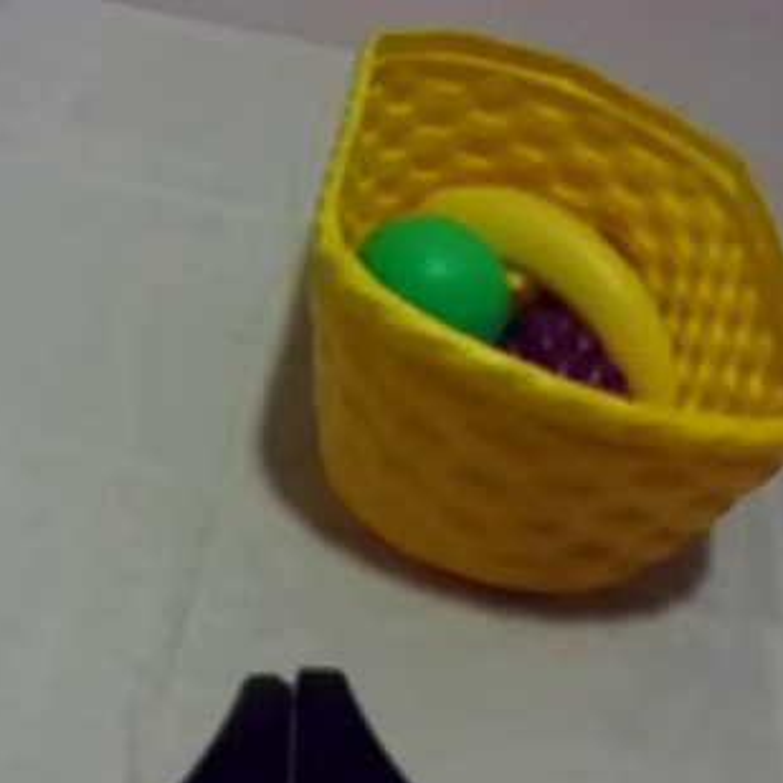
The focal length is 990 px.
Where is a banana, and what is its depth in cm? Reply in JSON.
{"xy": [571, 277], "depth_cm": 37.6}
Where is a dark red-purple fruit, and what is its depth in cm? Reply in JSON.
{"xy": [561, 338], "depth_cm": 36.3}
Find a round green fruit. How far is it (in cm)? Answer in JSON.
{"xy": [437, 277], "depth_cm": 33.6}
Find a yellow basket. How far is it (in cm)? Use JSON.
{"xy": [467, 485], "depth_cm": 28.5}
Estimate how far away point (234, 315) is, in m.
0.390
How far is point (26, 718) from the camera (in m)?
0.263
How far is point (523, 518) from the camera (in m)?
0.290
